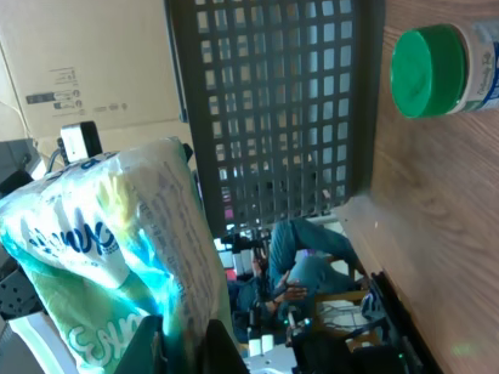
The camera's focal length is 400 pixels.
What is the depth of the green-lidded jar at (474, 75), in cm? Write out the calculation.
Physical size ≈ 5.9 cm
Opposite edges: (467, 23), (479, 108)
Size in the image = √((479 - 467)² + (108 - 23)²) = 86 px
Distance from the camera = focal length × physical size / size in the image = 400 × 5.9 / 86 = 27.4 cm
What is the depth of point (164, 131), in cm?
97.1
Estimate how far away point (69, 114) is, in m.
0.966
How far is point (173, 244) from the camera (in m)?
0.084
